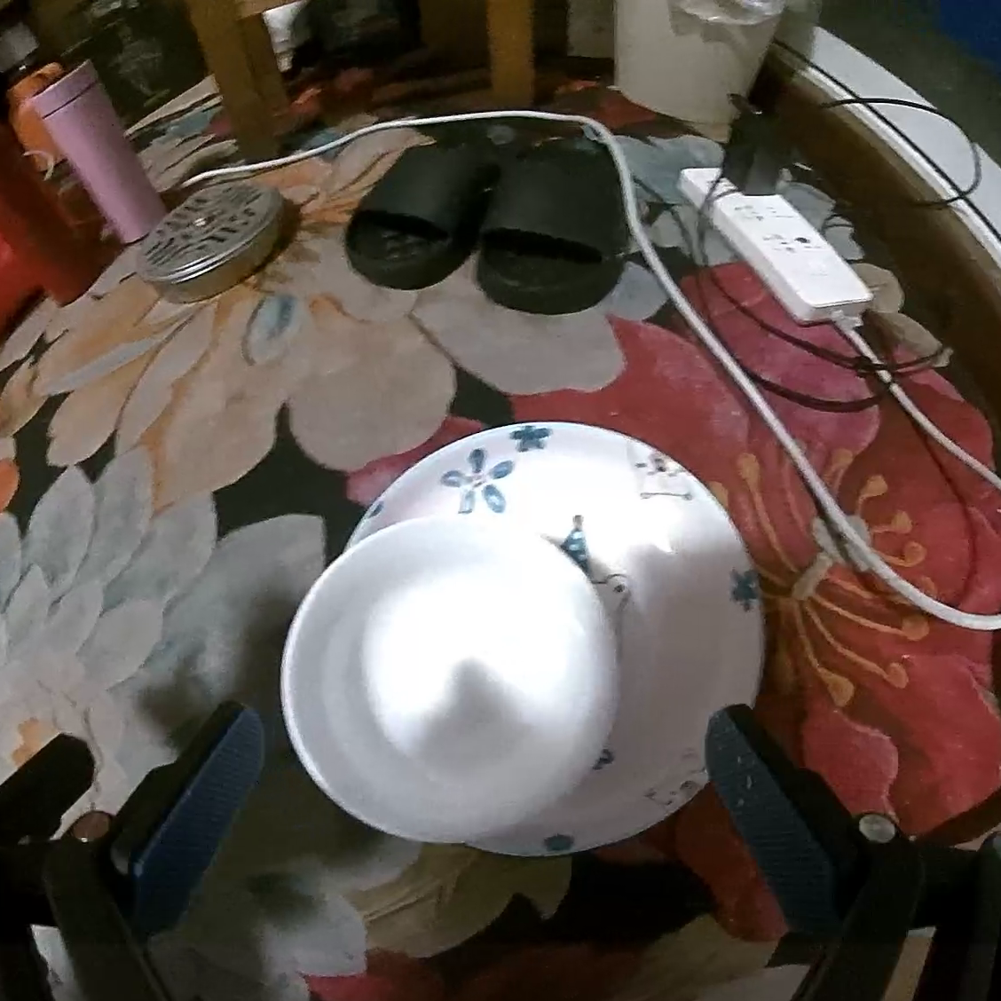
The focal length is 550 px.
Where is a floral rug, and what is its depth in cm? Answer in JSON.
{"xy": [114, 523], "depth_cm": 31.2}
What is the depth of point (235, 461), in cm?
31.9
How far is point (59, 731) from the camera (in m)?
0.271
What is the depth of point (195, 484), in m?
0.316
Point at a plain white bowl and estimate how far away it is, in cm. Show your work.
Pixel: (449, 679)
Opposite edges: (281, 680), (617, 680)
Apparent size = 617 - 281 = 336 px
True size ~ 11.3 cm
Distance from the camera = focal length * true size / apparent size = 550 * 11.3 / 336 = 18.5 cm
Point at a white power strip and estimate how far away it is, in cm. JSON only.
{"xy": [769, 234], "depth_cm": 33.2}
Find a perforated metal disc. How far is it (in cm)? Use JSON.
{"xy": [222, 234], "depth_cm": 34.6}
